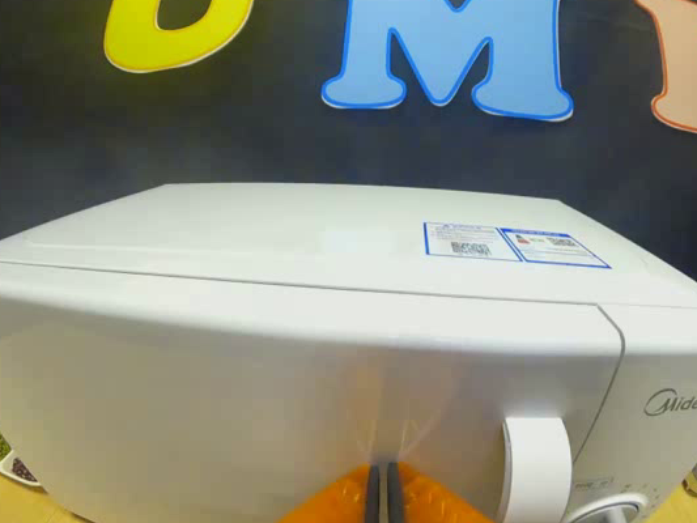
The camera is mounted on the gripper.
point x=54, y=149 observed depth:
60 centimeters
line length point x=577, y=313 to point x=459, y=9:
55 centimeters
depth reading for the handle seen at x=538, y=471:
10 centimeters
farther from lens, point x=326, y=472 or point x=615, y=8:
Point x=615, y=8
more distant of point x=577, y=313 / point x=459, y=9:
Point x=459, y=9
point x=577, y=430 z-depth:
12 centimeters
